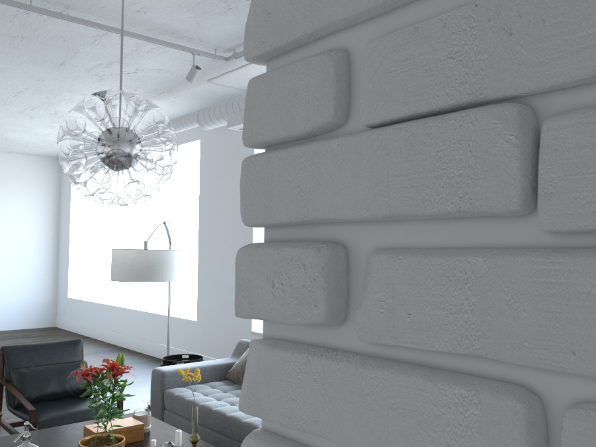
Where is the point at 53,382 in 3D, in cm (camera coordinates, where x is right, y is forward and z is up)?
(-191, 463, -125)

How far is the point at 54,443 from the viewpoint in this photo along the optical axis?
3224 mm

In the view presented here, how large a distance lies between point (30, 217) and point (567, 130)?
38.9ft

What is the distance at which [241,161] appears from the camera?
672 centimetres

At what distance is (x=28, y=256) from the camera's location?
35.9 ft

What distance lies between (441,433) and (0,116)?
868 cm

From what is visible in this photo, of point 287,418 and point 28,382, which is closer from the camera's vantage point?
point 287,418

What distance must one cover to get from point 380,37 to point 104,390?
270 centimetres

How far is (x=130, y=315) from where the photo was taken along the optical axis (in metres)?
8.77

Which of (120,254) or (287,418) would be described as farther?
(120,254)

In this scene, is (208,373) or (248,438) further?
(208,373)

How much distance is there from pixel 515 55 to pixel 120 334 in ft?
30.4

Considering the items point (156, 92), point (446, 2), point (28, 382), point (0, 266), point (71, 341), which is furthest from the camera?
point (0, 266)

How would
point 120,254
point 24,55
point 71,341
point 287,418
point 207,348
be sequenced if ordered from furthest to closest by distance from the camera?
point 207,348 → point 24,55 → point 71,341 → point 120,254 → point 287,418

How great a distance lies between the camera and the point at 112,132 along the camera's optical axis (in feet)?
8.49

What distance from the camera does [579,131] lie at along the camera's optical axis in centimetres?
29

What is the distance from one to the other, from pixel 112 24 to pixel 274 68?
4.58 meters

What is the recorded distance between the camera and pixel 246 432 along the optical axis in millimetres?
3651

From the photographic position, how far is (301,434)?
46 cm

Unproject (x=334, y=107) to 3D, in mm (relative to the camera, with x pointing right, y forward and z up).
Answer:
(27, 427, 85)

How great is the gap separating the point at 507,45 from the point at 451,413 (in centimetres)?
21

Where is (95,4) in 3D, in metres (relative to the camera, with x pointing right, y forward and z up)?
(-1.46, 4.25, 1.57)

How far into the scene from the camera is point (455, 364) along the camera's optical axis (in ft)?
1.16
